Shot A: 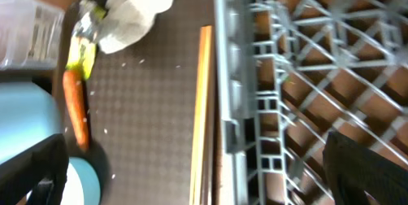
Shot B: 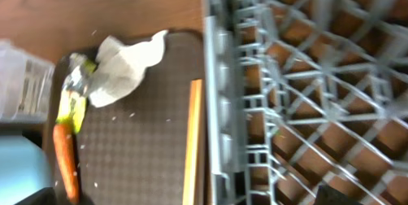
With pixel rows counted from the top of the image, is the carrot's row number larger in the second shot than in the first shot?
Yes
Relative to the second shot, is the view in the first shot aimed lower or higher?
Lower
